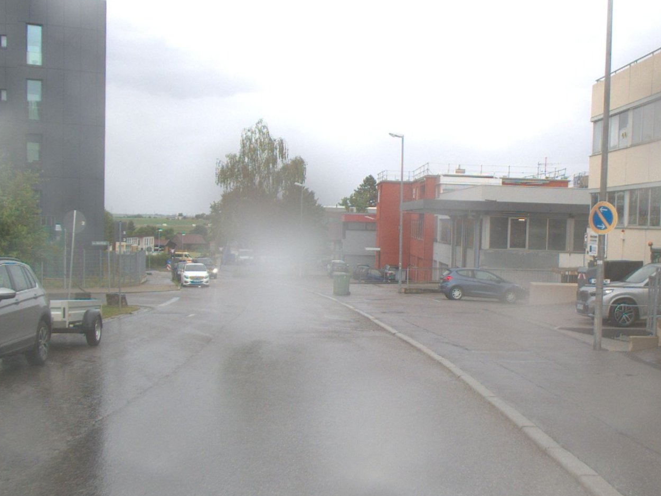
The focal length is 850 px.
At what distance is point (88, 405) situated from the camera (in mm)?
9659

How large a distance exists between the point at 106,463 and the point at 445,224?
63332mm

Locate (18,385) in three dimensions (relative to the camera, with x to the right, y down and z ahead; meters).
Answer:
(-4.05, 1.71, 11.29)

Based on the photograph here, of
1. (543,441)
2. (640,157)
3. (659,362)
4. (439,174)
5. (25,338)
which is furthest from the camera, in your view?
(439,174)

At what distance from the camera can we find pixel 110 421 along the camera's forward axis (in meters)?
8.79

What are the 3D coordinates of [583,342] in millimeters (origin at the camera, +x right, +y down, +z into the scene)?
(5195, 1836, 17192)

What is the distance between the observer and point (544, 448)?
7.30 meters

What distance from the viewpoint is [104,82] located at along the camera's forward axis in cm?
6974

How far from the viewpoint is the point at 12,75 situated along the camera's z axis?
226ft

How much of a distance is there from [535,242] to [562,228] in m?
1.92

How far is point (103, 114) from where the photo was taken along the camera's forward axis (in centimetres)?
6973

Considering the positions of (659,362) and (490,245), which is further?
(490,245)

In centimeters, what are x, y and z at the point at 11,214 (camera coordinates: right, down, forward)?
(-740, -73, 2034)

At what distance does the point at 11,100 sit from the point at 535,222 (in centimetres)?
4207

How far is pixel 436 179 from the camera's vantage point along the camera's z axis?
74589 mm

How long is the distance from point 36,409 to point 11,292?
2932 millimetres

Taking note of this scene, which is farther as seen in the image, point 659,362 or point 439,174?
point 439,174

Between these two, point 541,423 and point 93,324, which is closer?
point 541,423

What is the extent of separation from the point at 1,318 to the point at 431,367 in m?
6.25

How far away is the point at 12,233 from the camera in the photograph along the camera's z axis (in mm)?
20831

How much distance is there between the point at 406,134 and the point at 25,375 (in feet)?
115

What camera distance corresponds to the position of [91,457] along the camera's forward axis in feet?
23.1

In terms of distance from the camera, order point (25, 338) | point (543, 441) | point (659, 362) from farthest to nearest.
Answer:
point (659, 362) → point (25, 338) → point (543, 441)
